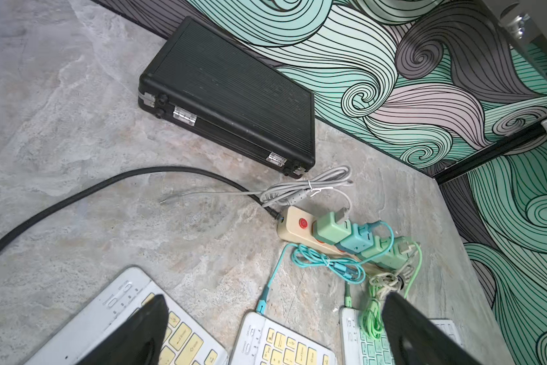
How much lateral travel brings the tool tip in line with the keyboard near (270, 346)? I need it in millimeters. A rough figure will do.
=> left 7 millimetres
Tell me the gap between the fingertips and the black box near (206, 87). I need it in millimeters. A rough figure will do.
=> approximately 333 millimetres
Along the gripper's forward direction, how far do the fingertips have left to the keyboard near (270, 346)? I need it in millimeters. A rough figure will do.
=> approximately 95 millimetres
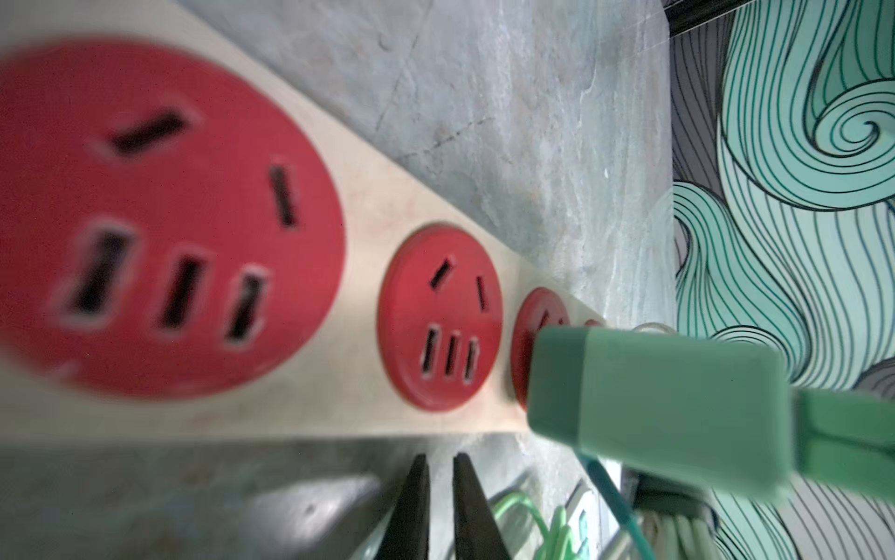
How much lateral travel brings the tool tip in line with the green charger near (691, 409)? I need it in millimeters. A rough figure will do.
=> right 52 millimetres
